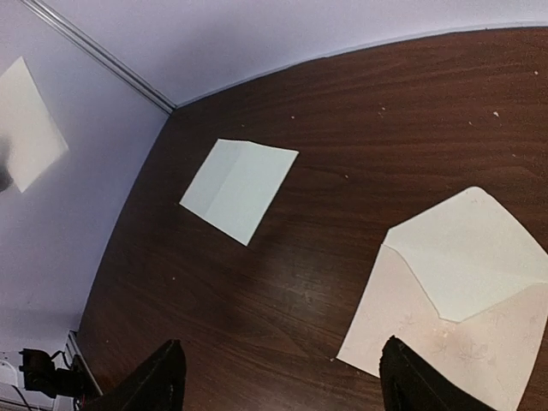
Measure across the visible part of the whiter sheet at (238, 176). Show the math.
Real span ≈ 13.8 cm
Endpoints: (213, 224), (257, 144)
Apparent span = sqrt((257 - 213)^2 + (224 - 144)^2) = 91 px
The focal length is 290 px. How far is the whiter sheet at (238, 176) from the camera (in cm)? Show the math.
Depth = focal length * real span / apparent span = 290 * 13.8 / 91 = 44.0 cm
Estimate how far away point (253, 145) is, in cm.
44.6
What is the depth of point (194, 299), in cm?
36.9
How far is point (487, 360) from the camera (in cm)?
15.6
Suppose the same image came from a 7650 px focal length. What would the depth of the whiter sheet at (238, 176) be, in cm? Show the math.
Depth = focal length * real span / apparent span = 7650 * 13.8 / 91 = 1160.1 cm
